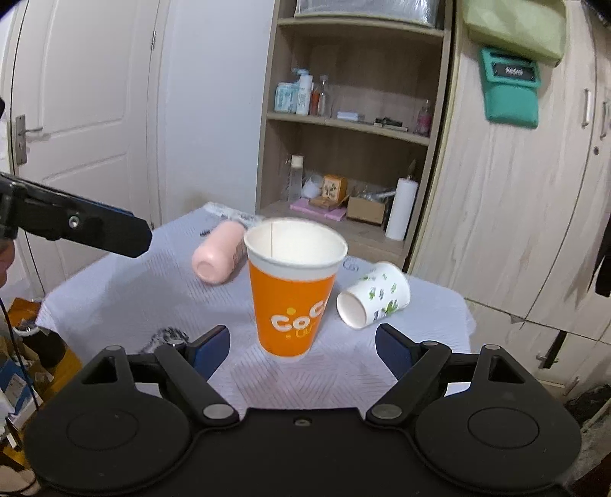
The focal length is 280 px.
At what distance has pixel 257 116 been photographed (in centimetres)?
111.1

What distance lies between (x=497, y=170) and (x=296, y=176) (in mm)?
654

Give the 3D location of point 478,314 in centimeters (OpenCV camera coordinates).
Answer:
(49.4, 13.7, 67.5)

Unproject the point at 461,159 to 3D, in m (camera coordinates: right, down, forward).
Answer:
(0.365, -0.240, 0.543)

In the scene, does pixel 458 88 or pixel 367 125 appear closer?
pixel 458 88

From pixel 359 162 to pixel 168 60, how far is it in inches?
46.85

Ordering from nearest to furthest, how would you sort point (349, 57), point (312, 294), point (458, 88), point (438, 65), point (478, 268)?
point (312, 294), point (458, 88), point (478, 268), point (438, 65), point (349, 57)

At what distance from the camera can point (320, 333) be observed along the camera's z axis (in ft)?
1.136

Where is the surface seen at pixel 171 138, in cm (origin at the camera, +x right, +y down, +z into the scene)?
(-71.5, -69.5, 133.7)

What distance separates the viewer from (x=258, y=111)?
3.605 ft

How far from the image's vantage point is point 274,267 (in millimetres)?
225

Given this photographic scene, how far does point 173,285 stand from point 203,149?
3.735ft

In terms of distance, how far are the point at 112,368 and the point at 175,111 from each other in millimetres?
1584

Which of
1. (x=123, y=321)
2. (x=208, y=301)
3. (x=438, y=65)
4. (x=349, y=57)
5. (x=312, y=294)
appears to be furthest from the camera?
(x=349, y=57)

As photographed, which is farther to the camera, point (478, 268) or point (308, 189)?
point (308, 189)

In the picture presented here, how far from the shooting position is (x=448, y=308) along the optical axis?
41.8 cm

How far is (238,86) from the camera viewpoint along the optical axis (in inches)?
42.34

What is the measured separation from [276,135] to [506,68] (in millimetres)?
692

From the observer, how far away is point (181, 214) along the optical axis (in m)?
1.544

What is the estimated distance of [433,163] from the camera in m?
0.639

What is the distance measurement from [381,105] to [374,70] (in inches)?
5.34

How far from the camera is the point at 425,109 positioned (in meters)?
0.773

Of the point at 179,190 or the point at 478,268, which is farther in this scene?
the point at 179,190
